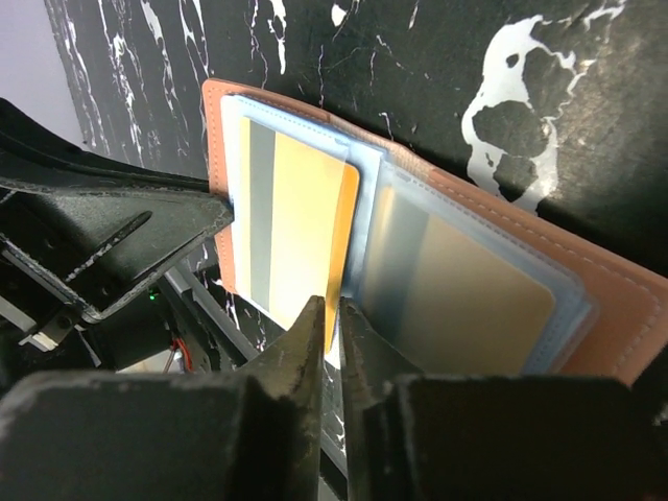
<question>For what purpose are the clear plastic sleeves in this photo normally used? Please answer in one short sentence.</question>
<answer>They are normally used to hold and protect cards while keeping them visible.</answer>
<question>Would you say the salmon-pink wallet at (381, 209) or point (26, 251) is farther from the camera?</question>
<answer>Point (26, 251).</answer>
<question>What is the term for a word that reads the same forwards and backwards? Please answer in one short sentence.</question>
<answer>Such a word is called a palindrome.</answer>
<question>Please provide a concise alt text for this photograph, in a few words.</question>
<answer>Gripper above an open card holder</answer>
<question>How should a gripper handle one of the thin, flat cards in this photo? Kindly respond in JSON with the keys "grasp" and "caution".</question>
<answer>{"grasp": "Pinch the card lightly by an exposed edge", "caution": "Avoid bending the card or tearing the clear plastic sleeve"}</answer>
